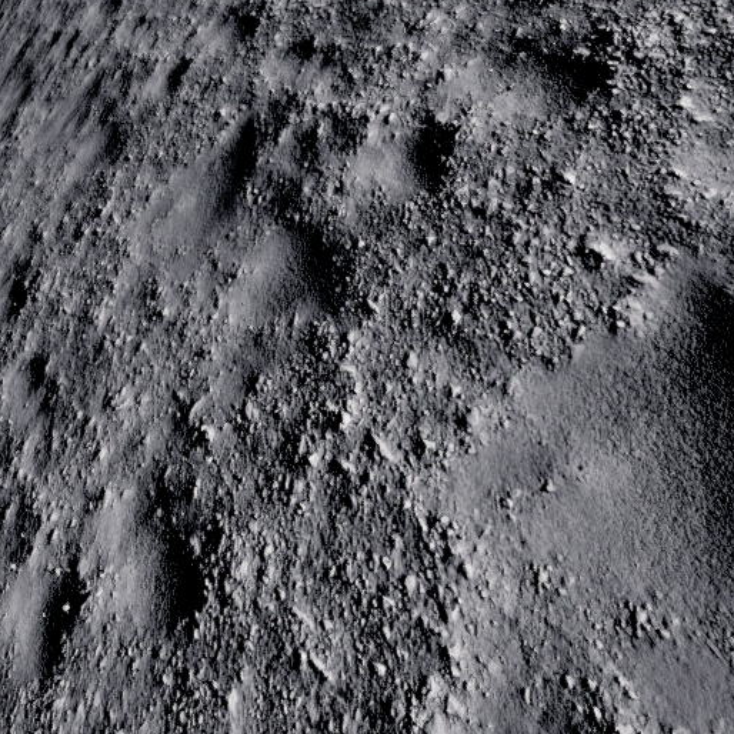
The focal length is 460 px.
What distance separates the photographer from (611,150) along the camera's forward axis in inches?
106

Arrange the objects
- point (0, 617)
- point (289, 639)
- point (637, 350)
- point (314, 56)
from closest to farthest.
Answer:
point (637, 350)
point (289, 639)
point (0, 617)
point (314, 56)

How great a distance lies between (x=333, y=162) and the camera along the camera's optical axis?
367 centimetres

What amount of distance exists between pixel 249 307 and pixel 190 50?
4.36 m

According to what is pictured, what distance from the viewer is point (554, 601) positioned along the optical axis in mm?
2021

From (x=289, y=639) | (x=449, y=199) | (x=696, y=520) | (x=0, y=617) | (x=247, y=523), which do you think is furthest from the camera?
(x=0, y=617)

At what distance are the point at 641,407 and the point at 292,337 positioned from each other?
6.88ft

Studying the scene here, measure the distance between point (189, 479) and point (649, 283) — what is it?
297 cm

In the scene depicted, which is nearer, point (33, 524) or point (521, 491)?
point (521, 491)

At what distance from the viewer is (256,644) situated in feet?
8.15

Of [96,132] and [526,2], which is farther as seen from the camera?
[96,132]

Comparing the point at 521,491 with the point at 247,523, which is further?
the point at 247,523

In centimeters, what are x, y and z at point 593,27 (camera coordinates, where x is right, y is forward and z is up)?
(156, 308, 234)

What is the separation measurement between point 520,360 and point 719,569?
3.82 ft

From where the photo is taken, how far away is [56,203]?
5.56 metres

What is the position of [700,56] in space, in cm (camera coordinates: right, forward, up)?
(197, 268, 185)

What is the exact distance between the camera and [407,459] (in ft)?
8.25

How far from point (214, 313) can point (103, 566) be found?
75.7 inches

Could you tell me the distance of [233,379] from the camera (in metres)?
3.25

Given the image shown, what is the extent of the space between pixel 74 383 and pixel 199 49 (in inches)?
173

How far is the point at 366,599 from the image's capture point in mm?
2341

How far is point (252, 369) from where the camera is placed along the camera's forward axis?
10.5 ft

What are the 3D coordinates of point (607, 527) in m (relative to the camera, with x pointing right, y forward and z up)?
(1.04, 2.04, -0.69)
